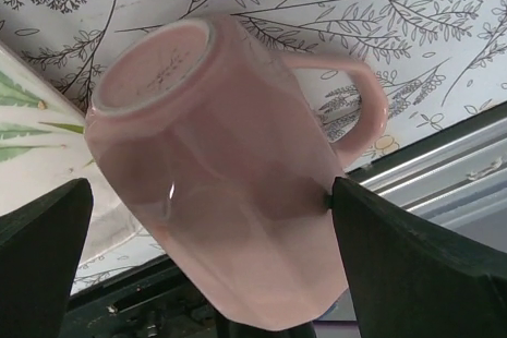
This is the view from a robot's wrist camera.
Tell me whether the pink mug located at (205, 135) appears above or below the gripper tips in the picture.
above
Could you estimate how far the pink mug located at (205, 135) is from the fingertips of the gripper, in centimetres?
approx. 2.9 cm
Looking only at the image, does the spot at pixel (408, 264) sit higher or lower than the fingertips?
lower
